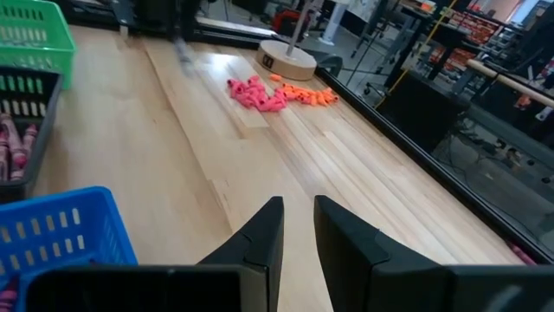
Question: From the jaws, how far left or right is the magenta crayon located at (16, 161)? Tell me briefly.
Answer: Estimate: 8.9 inches left.

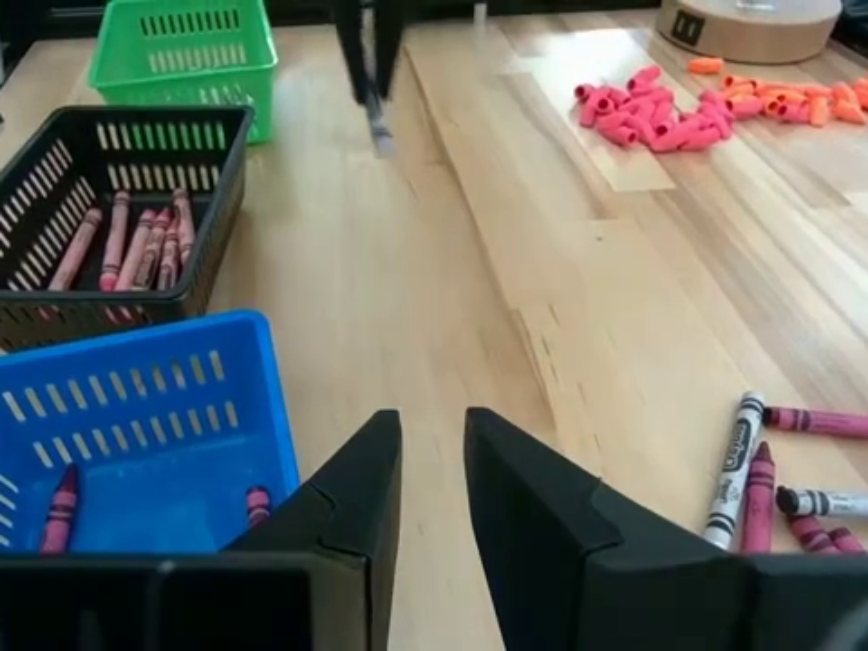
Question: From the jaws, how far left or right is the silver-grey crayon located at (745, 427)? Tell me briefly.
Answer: Estimate: 5.3 inches right.

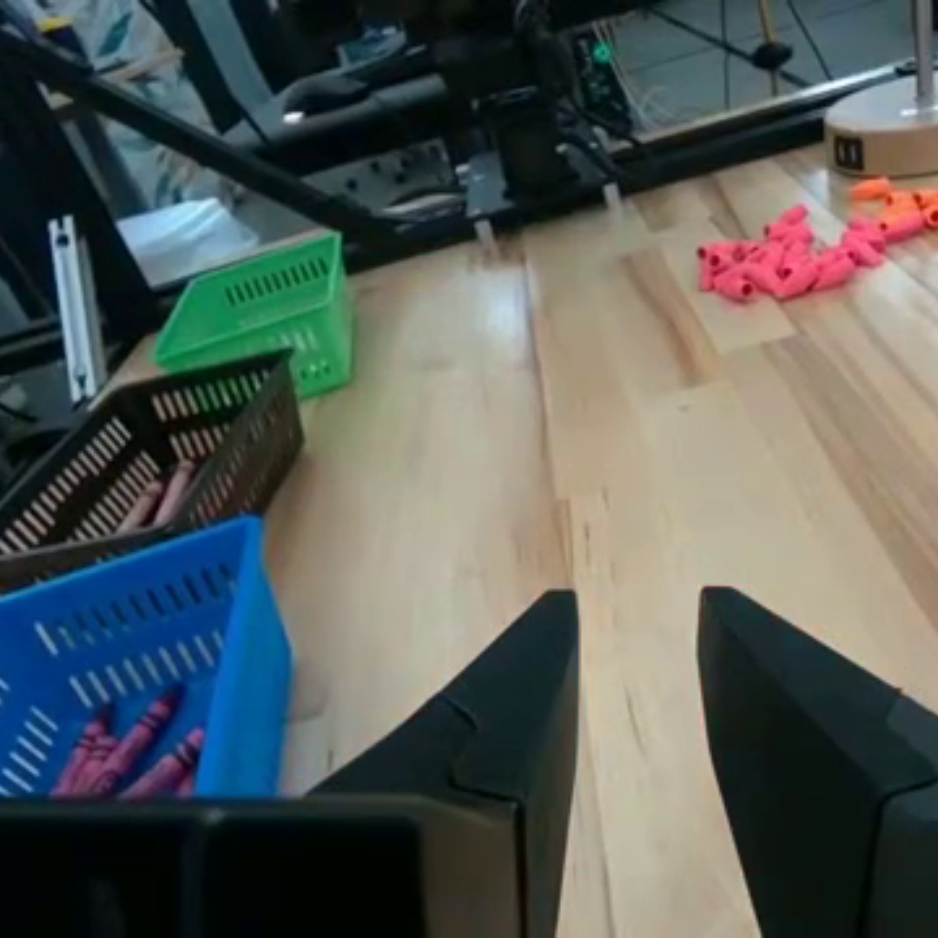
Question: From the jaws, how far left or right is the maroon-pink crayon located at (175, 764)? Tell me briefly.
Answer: Estimate: 5.6 inches left.

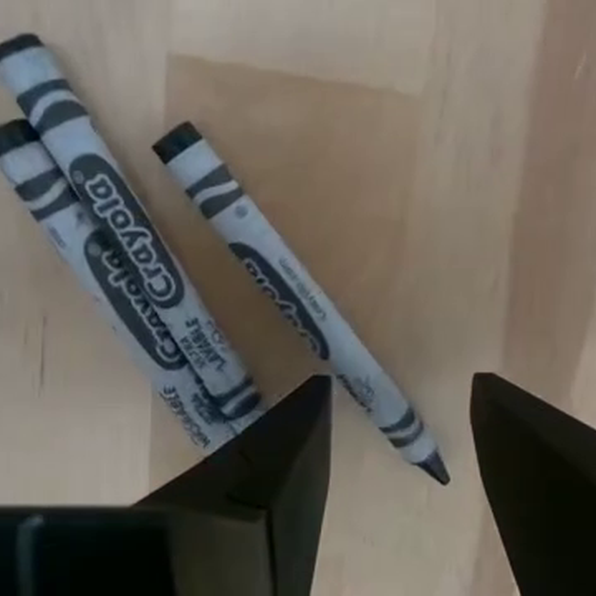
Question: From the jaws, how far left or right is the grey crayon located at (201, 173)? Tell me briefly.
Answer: Estimate: 1.5 inches left.

